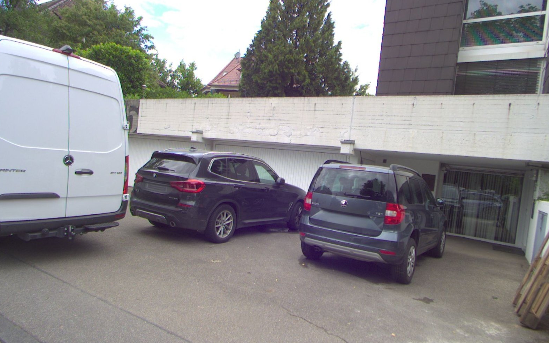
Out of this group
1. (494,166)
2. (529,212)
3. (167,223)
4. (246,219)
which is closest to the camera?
(167,223)

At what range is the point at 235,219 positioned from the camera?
6.58 meters

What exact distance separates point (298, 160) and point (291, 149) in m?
0.39

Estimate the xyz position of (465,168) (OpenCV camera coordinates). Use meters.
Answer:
(5.66, -0.07, 10.11)

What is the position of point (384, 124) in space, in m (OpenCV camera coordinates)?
(2.76, -1.14, 8.61)

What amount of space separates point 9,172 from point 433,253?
716cm

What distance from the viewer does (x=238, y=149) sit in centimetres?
1175

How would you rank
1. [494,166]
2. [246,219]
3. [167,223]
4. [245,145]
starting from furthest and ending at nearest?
1. [245,145]
2. [494,166]
3. [246,219]
4. [167,223]

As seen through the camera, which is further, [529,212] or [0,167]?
[529,212]

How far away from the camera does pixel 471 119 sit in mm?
7622

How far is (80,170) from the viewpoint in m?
4.53

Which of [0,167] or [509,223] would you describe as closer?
[0,167]

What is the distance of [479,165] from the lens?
9.68 meters

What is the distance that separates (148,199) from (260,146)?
5.61 metres

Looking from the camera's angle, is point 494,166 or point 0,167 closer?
point 0,167

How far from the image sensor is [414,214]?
4676 mm

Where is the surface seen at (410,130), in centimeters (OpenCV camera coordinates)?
(327, -95, 828)

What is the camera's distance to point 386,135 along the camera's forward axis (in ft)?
28.2

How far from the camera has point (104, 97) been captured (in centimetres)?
486

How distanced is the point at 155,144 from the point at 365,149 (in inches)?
345

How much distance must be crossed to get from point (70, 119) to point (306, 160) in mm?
6950

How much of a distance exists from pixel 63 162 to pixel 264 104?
6.90 meters

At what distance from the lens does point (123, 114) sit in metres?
5.12
